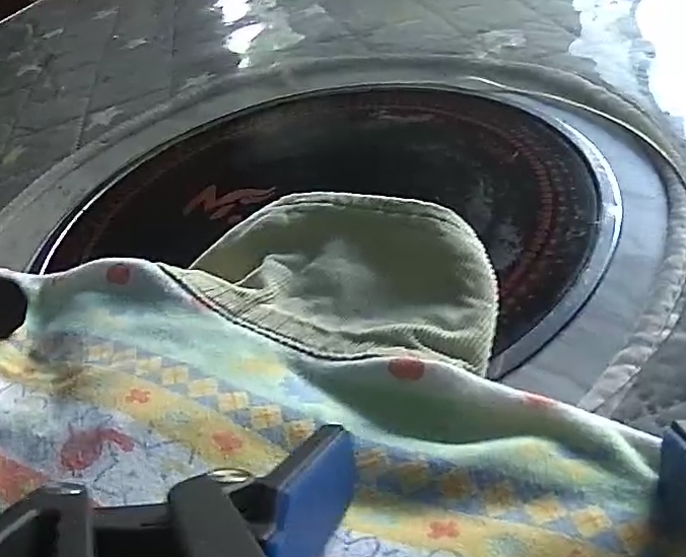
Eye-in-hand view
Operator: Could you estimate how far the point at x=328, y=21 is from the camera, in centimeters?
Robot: Roughly 48cm.
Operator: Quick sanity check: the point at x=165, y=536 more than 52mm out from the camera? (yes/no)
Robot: yes
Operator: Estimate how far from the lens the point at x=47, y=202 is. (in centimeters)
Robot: I'd estimate 35cm.
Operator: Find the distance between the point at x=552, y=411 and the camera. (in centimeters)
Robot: Its depth is about 16cm.
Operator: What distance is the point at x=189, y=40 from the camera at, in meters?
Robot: 0.51m, roughly.
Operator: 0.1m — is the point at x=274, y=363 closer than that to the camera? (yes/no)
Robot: no
